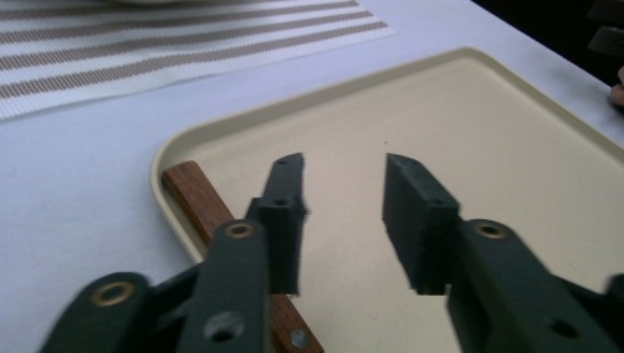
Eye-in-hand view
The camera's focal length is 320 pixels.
Operator: Please estimate how far the tray at (455, 125) lies from the wooden handle at (193, 193).
Robot: about 22cm
Operator: Camera-to-pixel (433, 315) range?
Robot: about 15cm
Operator: In this image, which is closer: the wooden handle at (193, 193) or the tray at (455, 125)?
Robot: the wooden handle
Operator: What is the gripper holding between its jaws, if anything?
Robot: The gripper is holding nothing between its jaws.
Operator: Judging by depth only, is pixel (264, 163) nearer to the viewer than pixel (427, 209)?
Robot: no
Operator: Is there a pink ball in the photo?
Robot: No, there is no pink ball in the photo.
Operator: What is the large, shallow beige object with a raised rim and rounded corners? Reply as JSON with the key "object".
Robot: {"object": "tray"}
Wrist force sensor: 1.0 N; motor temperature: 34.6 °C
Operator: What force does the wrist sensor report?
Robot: The wrist sensor reports a force of 1.0 N.
